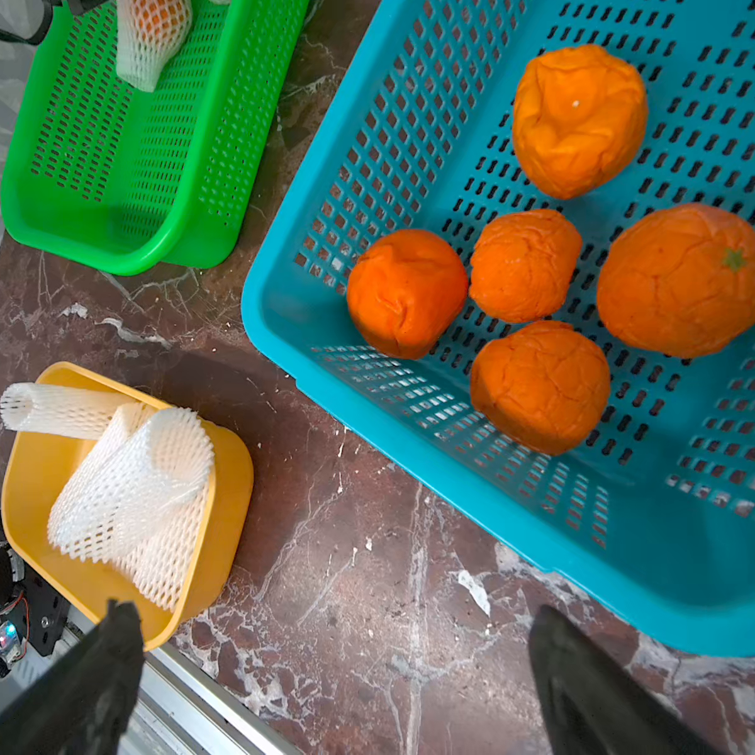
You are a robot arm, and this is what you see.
Which is closer to the end-of-arm tool, the blue basket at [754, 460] or the yellow tray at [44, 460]?
=> blue basket
What is the lateral distance, with direction, from the gripper tips to the orange at [686, 274], in cm? Roughly is fine.
=> 15 to the right
The orange at [686, 274] — how far ahead of the fingertips along the approach axis, in cm? Roughly is fine. Number only.
=> 12
vertical distance from gripper axis to the orange at [686, 274] (end-effector frame), in cm? Roughly is fine.
=> 4 up
